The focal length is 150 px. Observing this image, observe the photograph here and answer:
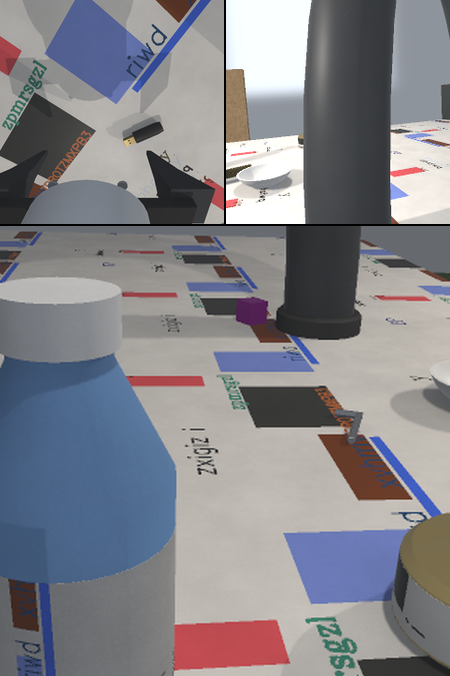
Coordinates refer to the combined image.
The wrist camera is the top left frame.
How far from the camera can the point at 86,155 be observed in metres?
0.18

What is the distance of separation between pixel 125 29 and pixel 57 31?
6.0cm

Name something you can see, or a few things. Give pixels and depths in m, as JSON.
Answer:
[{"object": "plug", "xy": [143, 134], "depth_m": 0.159}]

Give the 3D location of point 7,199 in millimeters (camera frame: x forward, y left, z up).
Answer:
(82, 57, -48)

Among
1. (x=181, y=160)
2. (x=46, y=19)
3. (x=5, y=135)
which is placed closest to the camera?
(x=46, y=19)

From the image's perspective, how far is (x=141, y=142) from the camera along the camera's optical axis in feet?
0.58

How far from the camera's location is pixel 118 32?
0.14 metres

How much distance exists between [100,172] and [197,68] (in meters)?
0.16

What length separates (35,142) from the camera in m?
0.17

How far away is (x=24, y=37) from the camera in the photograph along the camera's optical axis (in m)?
0.13

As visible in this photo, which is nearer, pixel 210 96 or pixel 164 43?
pixel 164 43

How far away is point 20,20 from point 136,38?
0.333ft

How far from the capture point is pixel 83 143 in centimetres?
17.2

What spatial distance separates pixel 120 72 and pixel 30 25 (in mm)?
88

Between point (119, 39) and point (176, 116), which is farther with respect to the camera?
point (176, 116)

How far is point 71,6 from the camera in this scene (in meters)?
0.13

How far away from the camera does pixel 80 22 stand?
132 millimetres

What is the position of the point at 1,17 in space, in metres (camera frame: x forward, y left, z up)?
(0.127, 0.093, 0.080)
